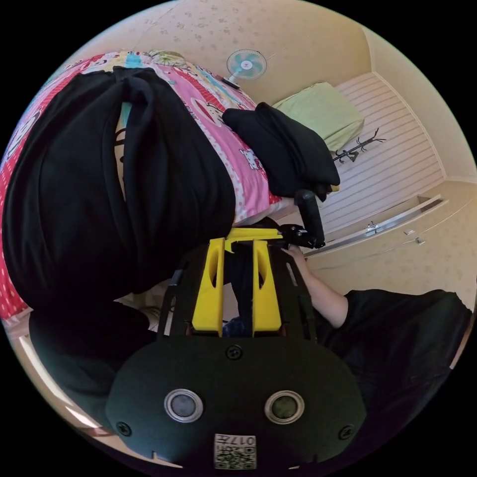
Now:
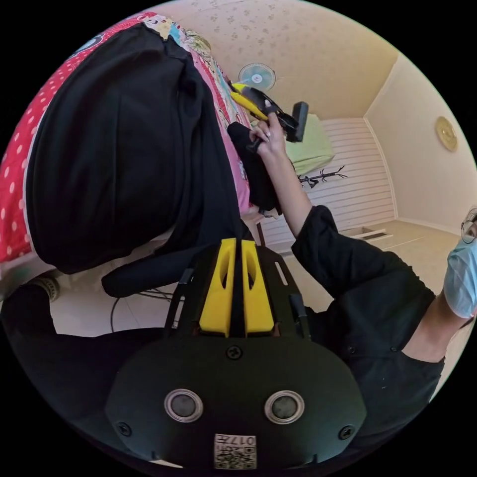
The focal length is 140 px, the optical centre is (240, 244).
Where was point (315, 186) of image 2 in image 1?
[357, 158]
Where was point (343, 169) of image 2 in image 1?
[378, 132]
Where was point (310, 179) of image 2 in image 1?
[349, 152]
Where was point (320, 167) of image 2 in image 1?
[354, 136]
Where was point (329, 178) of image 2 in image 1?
[368, 145]
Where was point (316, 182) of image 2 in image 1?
[356, 153]
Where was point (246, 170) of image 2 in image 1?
[259, 158]
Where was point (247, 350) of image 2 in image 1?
on the gripper
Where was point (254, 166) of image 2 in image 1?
[267, 150]
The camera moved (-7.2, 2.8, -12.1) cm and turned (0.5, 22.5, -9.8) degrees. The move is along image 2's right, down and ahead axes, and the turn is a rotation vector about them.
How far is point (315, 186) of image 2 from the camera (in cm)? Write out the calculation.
In image 1: (357, 158)
Lens distortion: too large to triangulate
Depth by eye ≈ 206.8 cm
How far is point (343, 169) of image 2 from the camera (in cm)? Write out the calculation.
In image 1: (378, 132)
Lens distortion: too large to triangulate
Depth by eye ≈ 183.7 cm
